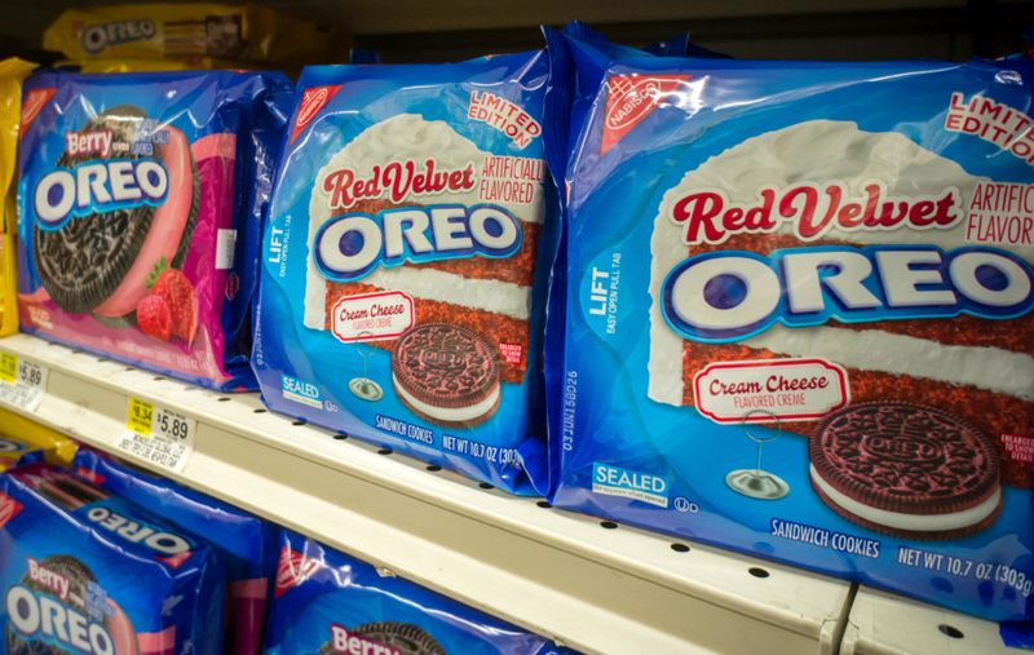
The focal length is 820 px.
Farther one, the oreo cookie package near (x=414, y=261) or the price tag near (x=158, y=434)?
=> The price tag is more distant.
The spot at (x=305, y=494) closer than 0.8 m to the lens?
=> yep
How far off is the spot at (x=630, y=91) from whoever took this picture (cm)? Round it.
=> About 30 cm.
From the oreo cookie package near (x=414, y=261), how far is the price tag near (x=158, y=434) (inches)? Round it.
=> That's roughly 7 in.
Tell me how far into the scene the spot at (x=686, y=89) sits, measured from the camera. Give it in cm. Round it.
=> The depth is 29 cm.
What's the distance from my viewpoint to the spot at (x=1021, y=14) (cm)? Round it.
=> Around 37 cm.
